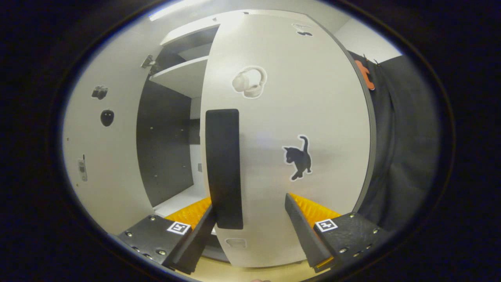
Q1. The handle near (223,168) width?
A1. 3.2 centimetres

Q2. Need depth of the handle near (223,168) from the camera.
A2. 11.2 centimetres

